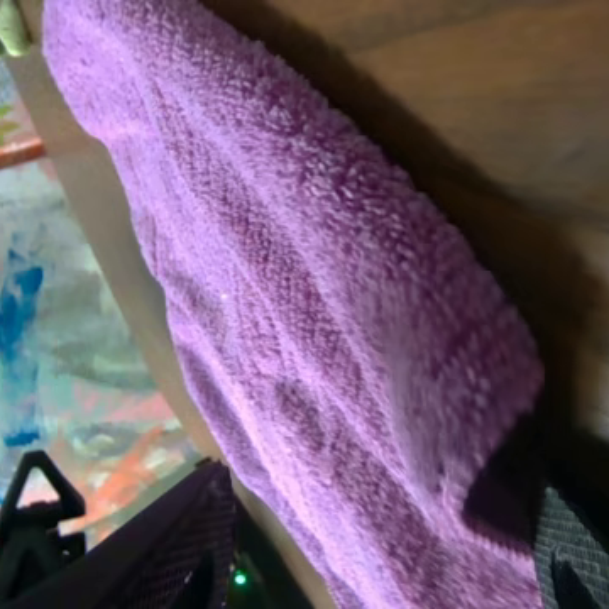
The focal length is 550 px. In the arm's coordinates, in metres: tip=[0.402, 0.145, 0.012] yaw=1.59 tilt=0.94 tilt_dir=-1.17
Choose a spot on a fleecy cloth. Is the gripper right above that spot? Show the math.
Fleecy cloth: pixel (354, 340)
Spot straight below the gripper: (481, 426)
Gap right in the picture ≈ -0.020 m
Gap up in the picture ≈ 0.018 m
Picture right, in the arm's axes = (cos(yaw), sin(yaw)) = (cos(1.59), sin(1.59)) = (-0.019, 1.000)
Picture up, in the arm's axes = (-sin(yaw), cos(yaw)) = (-1.000, -0.019)
Move = gap right × picture right + gap up × picture up = -0.020 × (-0.019, 1.000) + 0.018 × (-1.000, -0.019) = (-0.018, -0.020) m
New position = tip + move = (0.402, 0.145) + (-0.018, -0.020) = (0.384, 0.125) m
Distance to move = √((-0.018)² + (-0.020)²) = 0.027 m
Lined up (within 0.02 m)? 0.027 ≥ 0.02, so no
